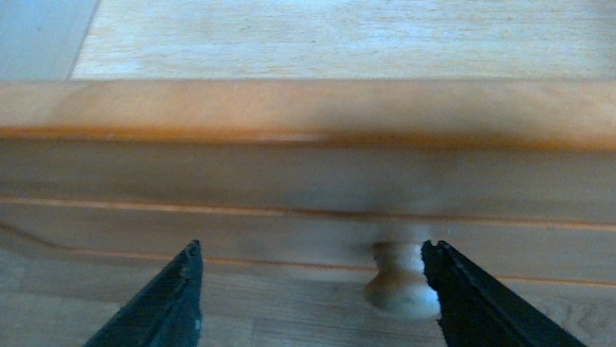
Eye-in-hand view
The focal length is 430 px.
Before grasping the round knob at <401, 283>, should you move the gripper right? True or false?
True.

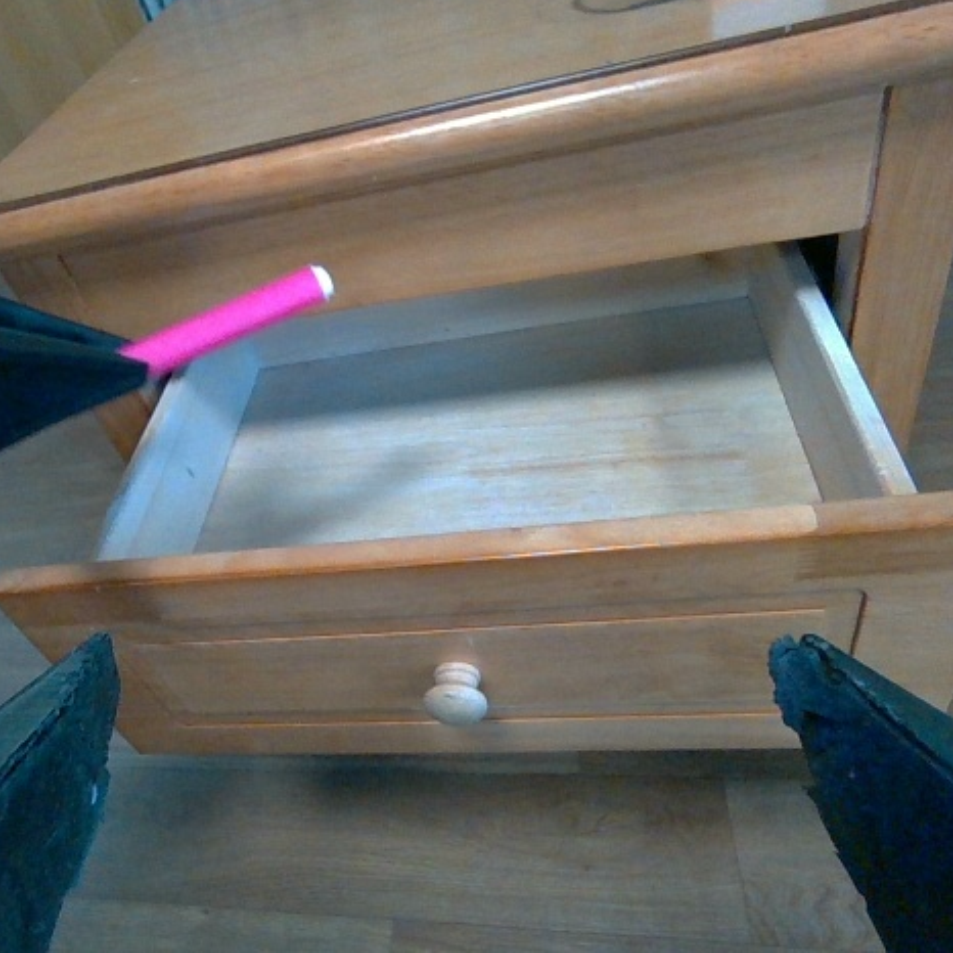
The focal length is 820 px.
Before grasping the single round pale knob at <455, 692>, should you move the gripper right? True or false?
True.

